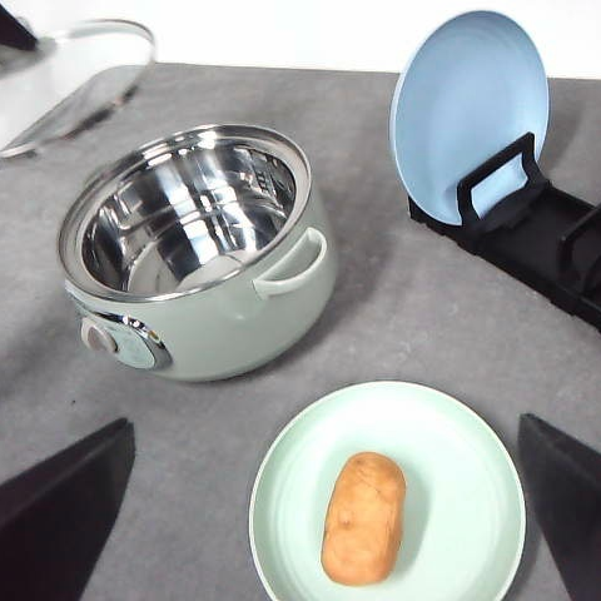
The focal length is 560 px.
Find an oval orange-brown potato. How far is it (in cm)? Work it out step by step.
Pixel: (363, 518)
Opposite edges: (325, 515), (401, 523)
Span in the image = sqrt((401 - 325)^2 + (523 - 515)^2) = 76 px
Physical span: about 5.2 cm
Depth = focal length * physical span / span in the image = 560 * 5.2 / 76 = 38.3 cm
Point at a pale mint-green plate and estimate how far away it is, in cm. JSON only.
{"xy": [465, 476], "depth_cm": 43.1}
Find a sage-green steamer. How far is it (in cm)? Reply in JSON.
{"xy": [215, 301], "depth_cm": 44.4}
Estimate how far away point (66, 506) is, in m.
0.10
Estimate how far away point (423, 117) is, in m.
0.55
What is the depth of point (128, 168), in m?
0.57
